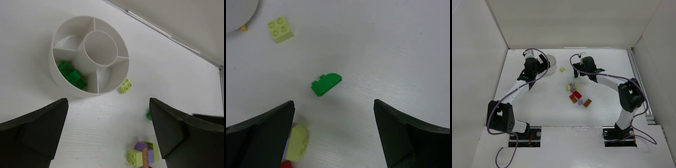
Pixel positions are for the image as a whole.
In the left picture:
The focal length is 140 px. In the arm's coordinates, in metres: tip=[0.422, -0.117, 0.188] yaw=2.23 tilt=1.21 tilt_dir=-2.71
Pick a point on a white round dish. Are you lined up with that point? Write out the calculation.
White round dish: at (82, 57)
Going straight down, the gripper lands at: (69, 111)
Error right in the image ≈ -0.009 m (measured parallel to the ground, though from here the point appears right of the landing spot)
Error up in the image ≈ 0.079 m
Image right, in the arm's axes = (cos(yaw), sin(yaw)) = (cos(2.23), sin(2.23)) = (-0.612, 0.790)
Image up, in the arm's axes = (-sin(yaw), cos(yaw)) = (-0.790, -0.612)
Move = error right × image right + error up × image up = -0.009 × (-0.612, 0.790) + 0.079 × (-0.790, -0.612) = (-0.057, -0.055) m
Target = tip + move = (0.422, -0.117) + (-0.057, -0.055) = (0.365, -0.172) m
Distance to move = √((-0.057)² + (-0.055)²) = 0.079 m
Lined up (within 0.02 m)? 0.079 ≥ 0.02, so no
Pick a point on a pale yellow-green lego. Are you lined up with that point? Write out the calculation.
Pale yellow-green lego: at (125, 85)
Going straight down, the gripper lands at: (69, 111)
Error right in the image ≈ 0.134 m
Error up in the image ≈ 0.070 m
Image right, in the arm's axes = (cos(yaw), sin(yaw)) = (cos(2.23), sin(2.23)) = (-0.612, 0.790)
Image up, in the arm's axes = (-sin(yaw), cos(yaw)) = (-0.790, -0.612)
Move = error right × image right + error up × image up = 0.134 × (-0.612, 0.790) + 0.070 × (-0.790, -0.612) = (-0.137, 0.063) m
Target = tip + move = (0.422, -0.117) + (-0.137, 0.063) = (0.285, -0.054) m
Distance to move = √((-0.137)² + 0.063²) = 0.151 m
Lined up (within 0.02 m)? 0.151 ≥ 0.02, so no
